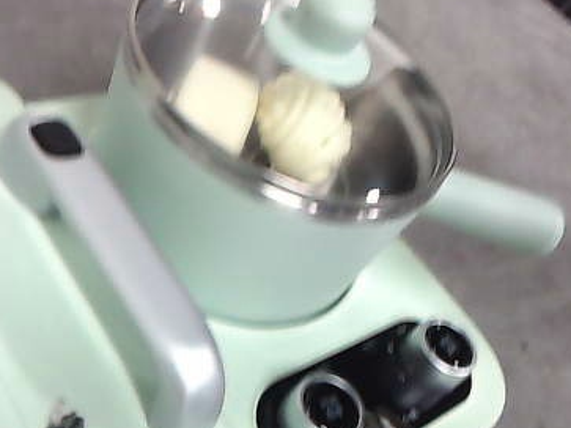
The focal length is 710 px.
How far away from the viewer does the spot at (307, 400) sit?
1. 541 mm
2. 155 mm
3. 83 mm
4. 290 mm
4
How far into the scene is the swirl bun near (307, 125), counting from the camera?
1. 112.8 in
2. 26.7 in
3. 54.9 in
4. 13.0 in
4
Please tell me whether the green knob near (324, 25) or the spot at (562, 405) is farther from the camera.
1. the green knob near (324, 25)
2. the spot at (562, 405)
2
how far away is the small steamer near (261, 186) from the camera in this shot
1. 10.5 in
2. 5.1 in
1
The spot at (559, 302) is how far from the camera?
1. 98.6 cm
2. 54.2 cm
2
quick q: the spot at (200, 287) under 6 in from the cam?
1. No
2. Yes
1
